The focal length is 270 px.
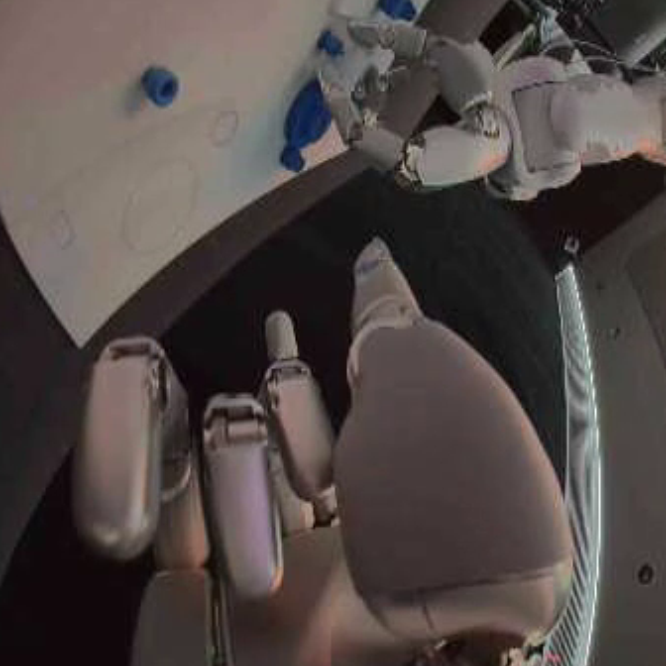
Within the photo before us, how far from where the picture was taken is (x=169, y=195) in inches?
6.40

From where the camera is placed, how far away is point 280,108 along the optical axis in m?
0.20

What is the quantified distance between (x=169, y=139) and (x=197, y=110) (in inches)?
0.88

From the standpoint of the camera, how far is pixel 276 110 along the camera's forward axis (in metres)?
0.20

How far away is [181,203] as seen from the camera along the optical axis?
7.02 inches

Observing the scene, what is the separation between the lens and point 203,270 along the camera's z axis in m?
0.30

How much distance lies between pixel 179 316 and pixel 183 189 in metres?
0.15

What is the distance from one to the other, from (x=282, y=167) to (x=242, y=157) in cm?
7.2

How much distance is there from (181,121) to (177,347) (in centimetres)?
20.5

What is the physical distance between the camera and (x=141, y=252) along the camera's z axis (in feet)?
0.56

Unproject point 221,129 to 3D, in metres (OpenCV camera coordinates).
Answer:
(-0.081, -0.117, 0.164)

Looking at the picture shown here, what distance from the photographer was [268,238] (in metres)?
0.38

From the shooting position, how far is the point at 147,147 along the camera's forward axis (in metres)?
0.12

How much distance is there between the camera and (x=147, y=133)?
0.12m

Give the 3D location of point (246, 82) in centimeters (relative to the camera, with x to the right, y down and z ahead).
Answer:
(-6.1, -13.9, 15.1)

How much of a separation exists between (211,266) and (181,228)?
4.57 inches

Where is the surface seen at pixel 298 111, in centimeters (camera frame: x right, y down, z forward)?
(-3.3, -15.8, 20.9)
